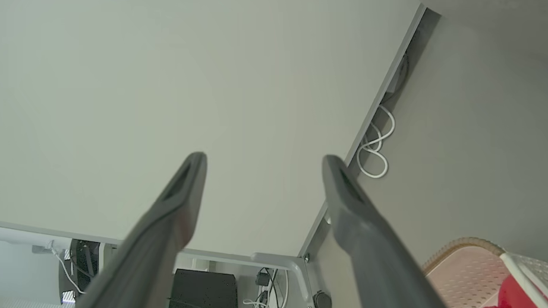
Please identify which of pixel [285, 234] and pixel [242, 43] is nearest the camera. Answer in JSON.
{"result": "pixel [242, 43]"}
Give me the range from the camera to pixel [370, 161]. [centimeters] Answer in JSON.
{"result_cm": 89.1}
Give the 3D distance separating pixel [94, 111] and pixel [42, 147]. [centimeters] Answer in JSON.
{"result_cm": 18.5}
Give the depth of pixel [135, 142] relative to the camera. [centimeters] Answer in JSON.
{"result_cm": 75.7}
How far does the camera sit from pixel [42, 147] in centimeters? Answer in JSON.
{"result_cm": 72.6}
